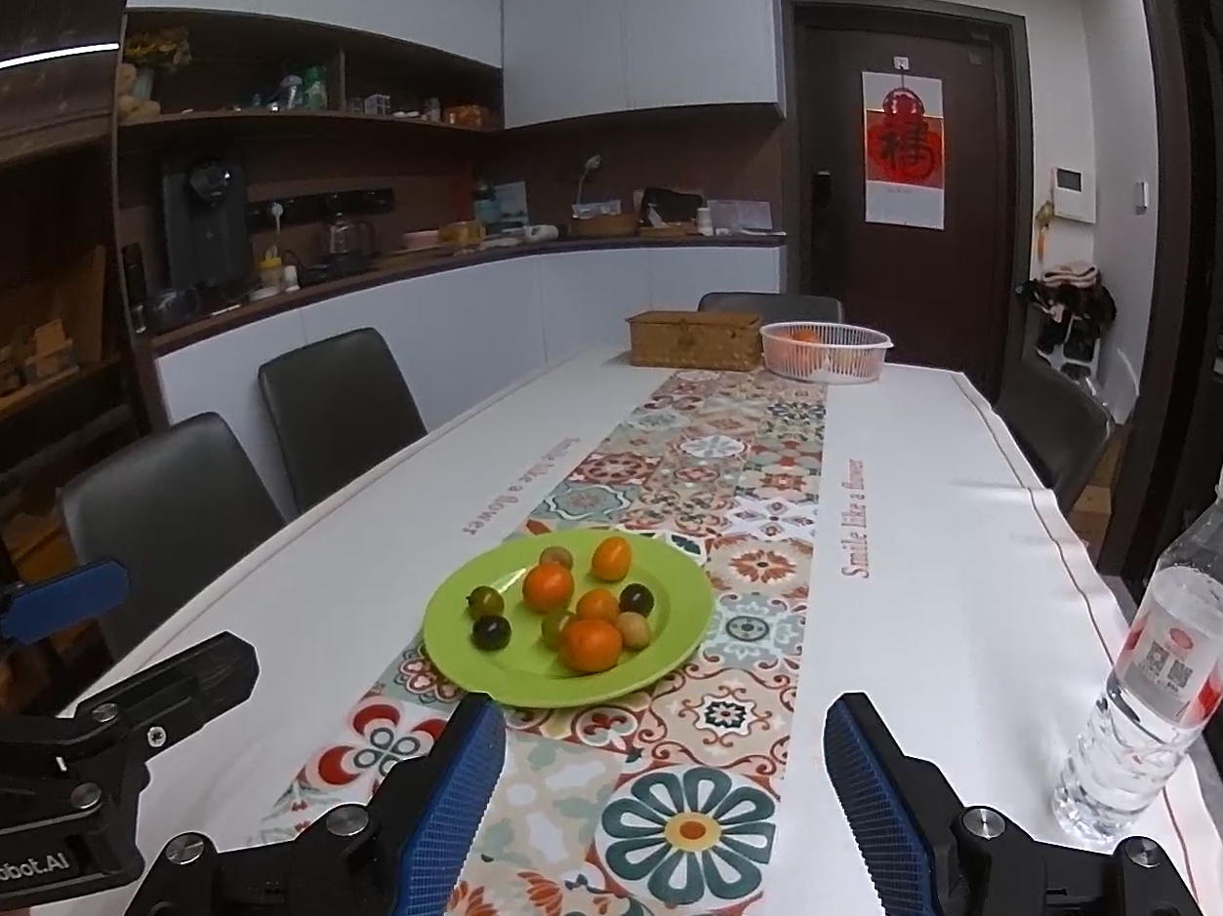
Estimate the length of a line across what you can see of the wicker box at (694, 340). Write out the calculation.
Actual size ≈ 25.9 cm
Edges: (631, 339), (761, 342)
Apparent size = √((761 - 631)² + (342 - 339)²) = 130 px
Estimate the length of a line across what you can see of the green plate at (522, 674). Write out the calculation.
Actual size ≈ 21.5 cm
Edges: (425, 646), (712, 591)
Apparent size = √((712 - 425)² + (646 - 591)²) = 292 px
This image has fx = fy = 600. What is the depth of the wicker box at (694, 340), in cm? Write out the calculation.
Depth = focal length · actual size / apparent size = 600 · 25.9 / 130 = 119.5 cm
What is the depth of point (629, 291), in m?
2.04
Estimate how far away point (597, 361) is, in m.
1.24
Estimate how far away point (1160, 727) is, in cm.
19.6
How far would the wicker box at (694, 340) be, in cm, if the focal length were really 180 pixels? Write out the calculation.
Depth = focal length · actual size / apparent size = 180 · 25.9 / 130 = 35.9 cm
